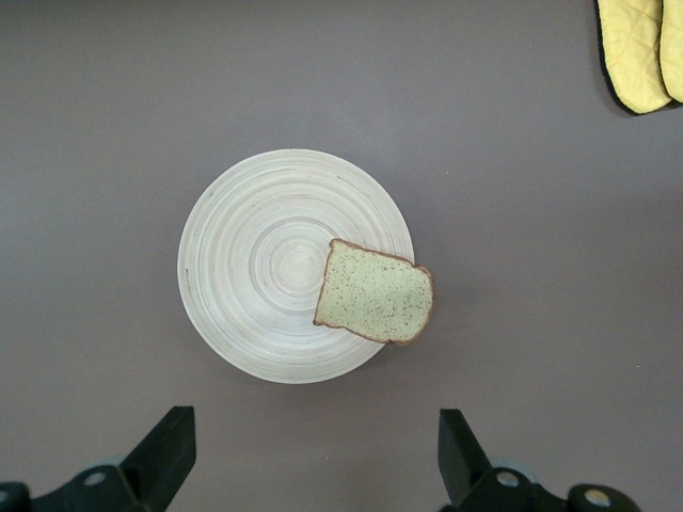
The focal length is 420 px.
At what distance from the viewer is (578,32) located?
51.9 cm

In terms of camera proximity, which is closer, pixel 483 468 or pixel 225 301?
pixel 483 468

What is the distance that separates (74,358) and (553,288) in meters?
0.66

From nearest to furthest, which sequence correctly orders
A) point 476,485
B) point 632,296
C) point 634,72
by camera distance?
point 476,485, point 634,72, point 632,296

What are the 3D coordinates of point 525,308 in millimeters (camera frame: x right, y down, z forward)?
(245, 65, 558)

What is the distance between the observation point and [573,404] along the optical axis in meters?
0.57

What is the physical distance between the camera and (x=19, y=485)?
0.10 meters

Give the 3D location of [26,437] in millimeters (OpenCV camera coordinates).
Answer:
(-447, 249, 576)

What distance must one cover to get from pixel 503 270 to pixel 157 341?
18.85 inches

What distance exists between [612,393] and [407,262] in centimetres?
35.7

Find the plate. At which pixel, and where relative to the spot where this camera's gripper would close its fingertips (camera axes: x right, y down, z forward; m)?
(257,268), offset (-0.105, -0.052, 0.384)

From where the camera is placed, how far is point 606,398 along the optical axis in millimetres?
574

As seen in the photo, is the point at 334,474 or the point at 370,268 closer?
the point at 370,268

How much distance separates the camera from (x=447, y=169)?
539 mm

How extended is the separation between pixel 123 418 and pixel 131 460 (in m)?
0.55

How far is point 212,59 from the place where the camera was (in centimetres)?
52.1

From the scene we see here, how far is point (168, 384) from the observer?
1.871 feet

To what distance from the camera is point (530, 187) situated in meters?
0.54
